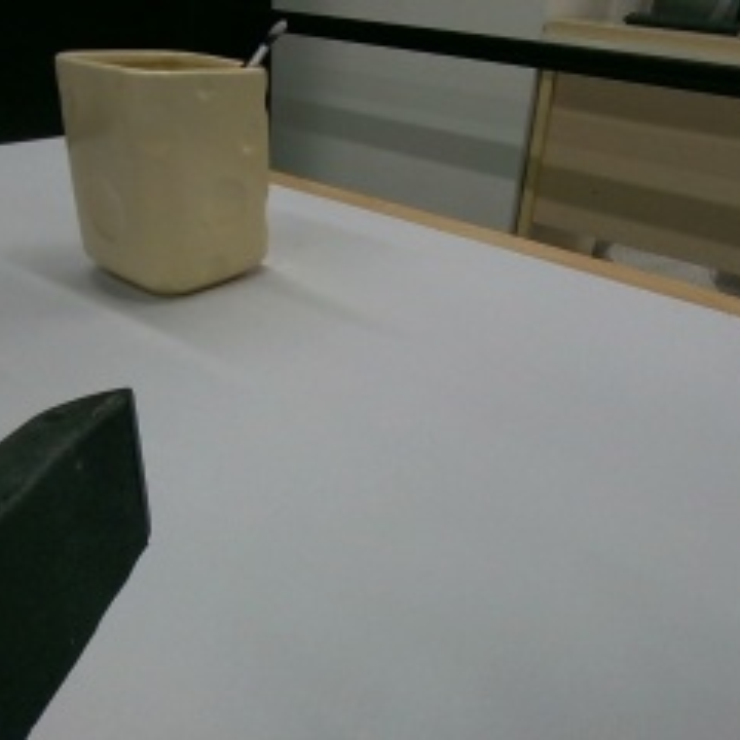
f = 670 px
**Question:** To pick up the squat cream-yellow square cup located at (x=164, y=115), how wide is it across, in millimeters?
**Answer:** 97 millimeters

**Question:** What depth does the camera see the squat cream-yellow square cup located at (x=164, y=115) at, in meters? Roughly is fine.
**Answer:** 0.30 meters

